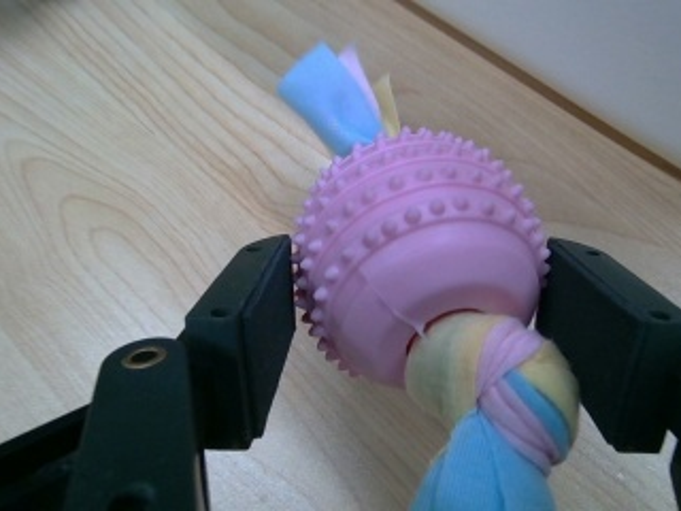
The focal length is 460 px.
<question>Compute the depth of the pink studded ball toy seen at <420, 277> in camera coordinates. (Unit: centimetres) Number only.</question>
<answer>8.0</answer>
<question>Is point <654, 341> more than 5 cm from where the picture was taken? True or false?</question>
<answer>True.</answer>
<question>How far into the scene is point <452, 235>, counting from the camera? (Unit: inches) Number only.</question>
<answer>3.2</answer>
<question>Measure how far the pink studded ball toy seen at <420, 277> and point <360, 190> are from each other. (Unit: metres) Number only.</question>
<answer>0.021</answer>
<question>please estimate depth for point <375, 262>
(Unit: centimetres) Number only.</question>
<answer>8.2</answer>
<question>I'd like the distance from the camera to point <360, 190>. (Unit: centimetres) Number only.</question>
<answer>8.8</answer>
